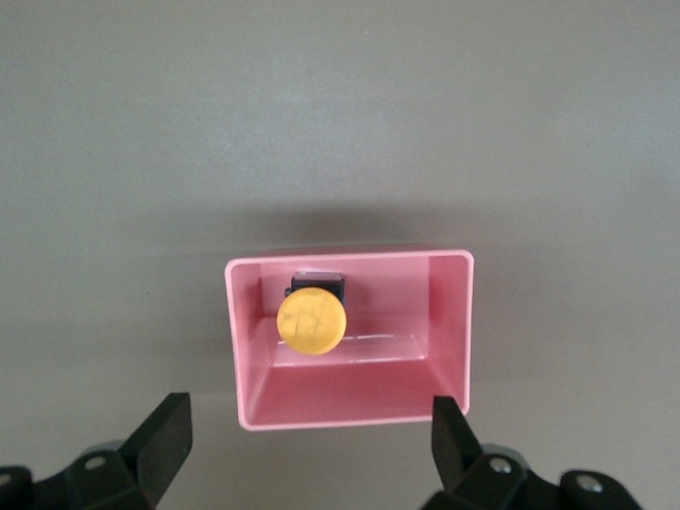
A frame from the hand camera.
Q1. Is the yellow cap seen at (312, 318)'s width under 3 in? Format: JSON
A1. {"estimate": true}

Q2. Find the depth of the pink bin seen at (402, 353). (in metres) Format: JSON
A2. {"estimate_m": 0.323}

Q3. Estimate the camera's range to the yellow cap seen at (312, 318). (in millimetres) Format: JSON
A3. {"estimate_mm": 229}

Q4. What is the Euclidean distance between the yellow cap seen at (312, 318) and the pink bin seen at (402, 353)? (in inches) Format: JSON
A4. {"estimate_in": 4.8}

